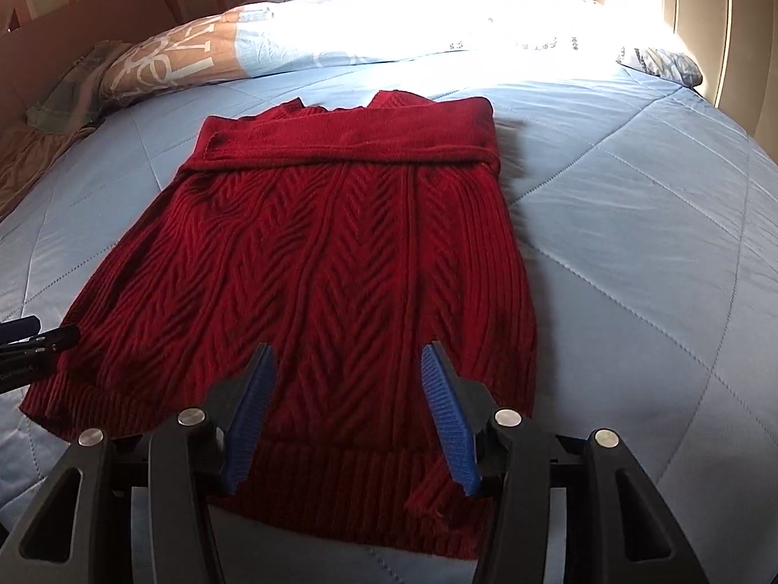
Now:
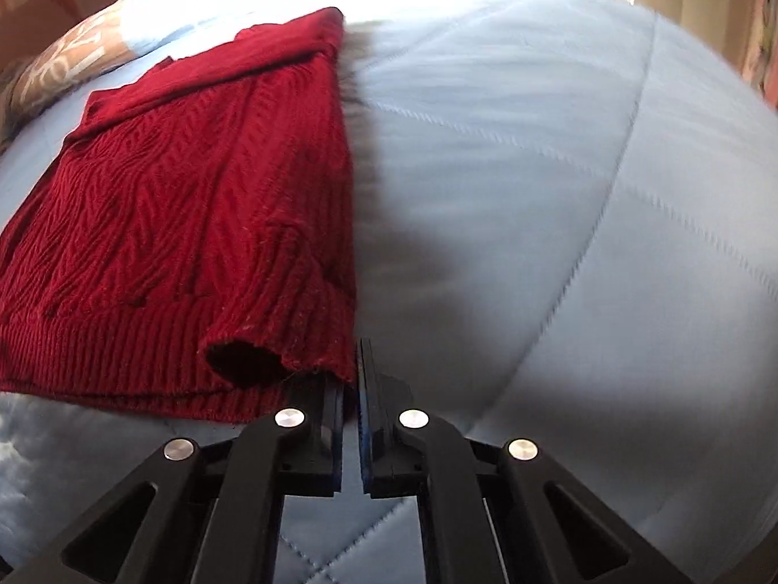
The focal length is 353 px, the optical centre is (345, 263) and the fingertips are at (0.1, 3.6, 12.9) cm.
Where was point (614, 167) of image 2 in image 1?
[714, 360]
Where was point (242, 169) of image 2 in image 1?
[443, 317]
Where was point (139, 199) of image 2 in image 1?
[314, 307]
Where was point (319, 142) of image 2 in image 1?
[512, 305]
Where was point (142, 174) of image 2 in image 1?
[313, 273]
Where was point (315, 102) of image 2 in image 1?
[497, 241]
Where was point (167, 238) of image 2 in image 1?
[361, 372]
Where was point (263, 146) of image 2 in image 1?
[456, 290]
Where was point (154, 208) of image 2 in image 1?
[337, 327]
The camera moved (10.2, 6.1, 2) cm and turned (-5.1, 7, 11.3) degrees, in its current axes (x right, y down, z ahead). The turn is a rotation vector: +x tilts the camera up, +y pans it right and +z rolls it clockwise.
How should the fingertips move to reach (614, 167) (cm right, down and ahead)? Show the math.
Match in image 1: (714, 360)
Lens distortion: too large to triangulate
Depth ~ 16.5 cm
Right of the camera ~ 16.6 cm
Down from the camera ~ -5.9 cm
Offset = (right, down, depth) - fingertips = (16.6, -5.9, 16.5) - (0.1, 3.6, 12.9) = (16.5, -9.5, 3.6) cm
Between the fingers? no
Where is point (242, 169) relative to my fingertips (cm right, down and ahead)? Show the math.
Match in image 1: (443, 317)
Lens distortion: small
Corrected for the turn = (443, 317) rotated by (5.1, -7, -11.3) degrees = (403, 269)
Shift in x = 403 - 242 = 161 px
Pixels from centre = 403 - 345 = 58 px
Depth = (focal length * move right - pixels from centre * move ahead) / shift = (353 * 10.2 - 58 * 2) / 161 = (3600.6 - 116) / 161 = 3484.6 / 161 = 21.6 cm
Right of the camera ~ -6.7 cm
Down from the camera ~ -6.0 cm
Offset = (right, down, depth) - fingertips = (-6.7, -6.0, 21.6) - (0.1, 3.6, 12.9) = (-6.8, -9.6, 8.7) cm
Between the fingers? no
